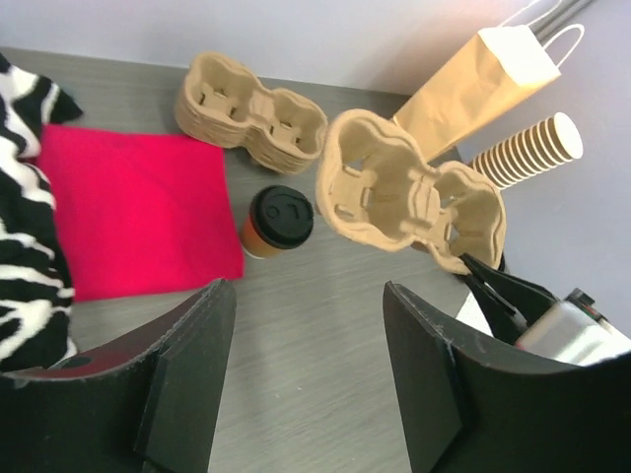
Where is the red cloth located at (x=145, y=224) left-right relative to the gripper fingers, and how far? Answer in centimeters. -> left by 20.8
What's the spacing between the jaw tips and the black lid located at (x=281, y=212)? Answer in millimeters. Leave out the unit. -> 352
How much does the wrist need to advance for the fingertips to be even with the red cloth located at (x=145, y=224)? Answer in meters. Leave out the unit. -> 0.242
